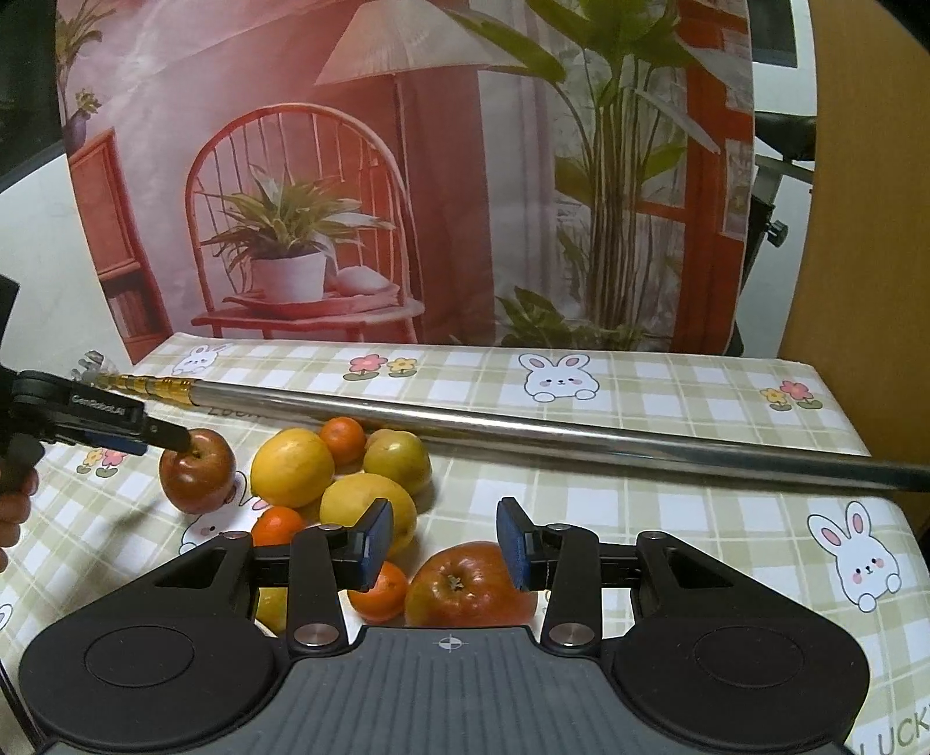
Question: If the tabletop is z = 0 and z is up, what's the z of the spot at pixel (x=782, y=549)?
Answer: It's 0.0 cm up.

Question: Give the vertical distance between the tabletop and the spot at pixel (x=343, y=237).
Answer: Its height is 8.8 cm.

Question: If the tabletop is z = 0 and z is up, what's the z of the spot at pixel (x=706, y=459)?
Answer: It's 2.1 cm up.

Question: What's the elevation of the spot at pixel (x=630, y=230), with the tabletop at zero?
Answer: It's 9.0 cm up.

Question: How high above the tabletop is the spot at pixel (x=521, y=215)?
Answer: Its height is 10.4 cm.

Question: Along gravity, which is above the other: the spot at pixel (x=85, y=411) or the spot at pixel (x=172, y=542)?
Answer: The spot at pixel (x=85, y=411) is higher.

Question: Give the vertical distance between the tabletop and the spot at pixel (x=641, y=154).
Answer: Its height is 20.2 cm.

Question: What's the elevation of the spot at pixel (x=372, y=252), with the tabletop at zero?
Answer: It's 5.9 cm up.

